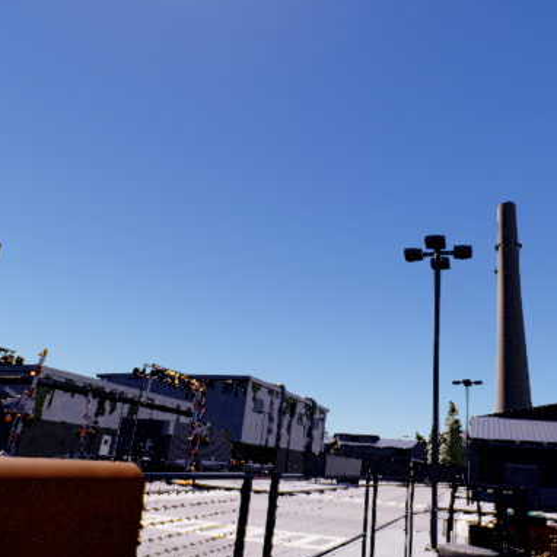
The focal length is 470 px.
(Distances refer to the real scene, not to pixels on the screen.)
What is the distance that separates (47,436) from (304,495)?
113 ft

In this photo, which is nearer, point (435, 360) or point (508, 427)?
point (435, 360)

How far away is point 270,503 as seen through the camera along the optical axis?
10.4 feet

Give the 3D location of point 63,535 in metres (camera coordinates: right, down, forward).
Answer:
(-0.67, 0.82, 1.52)

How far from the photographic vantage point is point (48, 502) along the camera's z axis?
1.50 meters

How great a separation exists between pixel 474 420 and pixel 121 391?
155 feet

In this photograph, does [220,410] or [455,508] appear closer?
[455,508]

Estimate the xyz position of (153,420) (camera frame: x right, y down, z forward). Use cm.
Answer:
(-1632, 1967, 6460)

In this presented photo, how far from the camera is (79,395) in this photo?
61630mm

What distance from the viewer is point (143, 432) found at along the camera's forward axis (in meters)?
64.6

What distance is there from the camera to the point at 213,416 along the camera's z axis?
79457mm

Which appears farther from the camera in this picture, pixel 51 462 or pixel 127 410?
pixel 127 410

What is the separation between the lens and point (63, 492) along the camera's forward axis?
5.09 ft

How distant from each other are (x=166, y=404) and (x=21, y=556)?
78558 millimetres

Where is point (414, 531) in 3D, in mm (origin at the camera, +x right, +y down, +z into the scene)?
(5361, 10000, 16857)

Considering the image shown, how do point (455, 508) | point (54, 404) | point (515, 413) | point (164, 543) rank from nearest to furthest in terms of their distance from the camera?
point (164, 543) < point (455, 508) < point (515, 413) < point (54, 404)

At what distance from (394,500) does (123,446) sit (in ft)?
136

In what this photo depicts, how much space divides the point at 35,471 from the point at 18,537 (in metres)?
0.18

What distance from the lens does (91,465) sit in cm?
172

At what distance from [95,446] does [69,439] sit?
3904 mm

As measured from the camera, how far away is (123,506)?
69.7 inches

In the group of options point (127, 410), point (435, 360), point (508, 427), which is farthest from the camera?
point (127, 410)

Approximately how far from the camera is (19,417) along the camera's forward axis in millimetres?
27773
